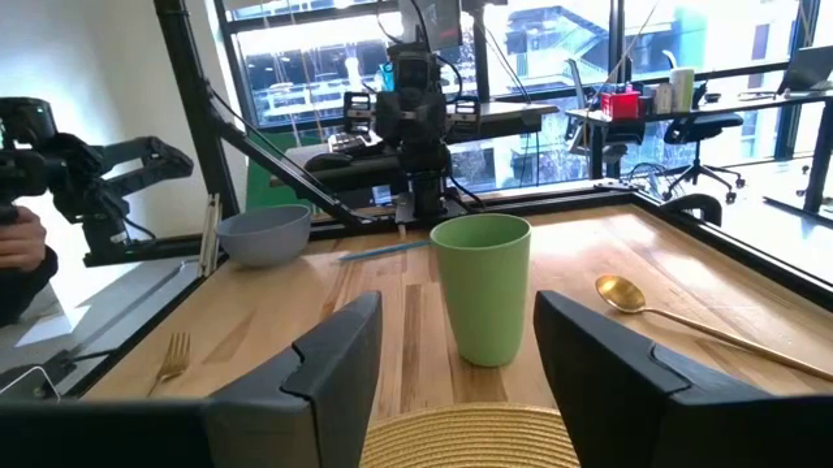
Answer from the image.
Q1. After turning the image a quarter turn clockwise, would the cup near 478,307 sit below or above the utensil near 620,293?
A1. above

Q2. Keeping the utensil near 620,293 visible while masking the cup near 478,307, from which side of the image should a card slide in: left or right?
A2. left

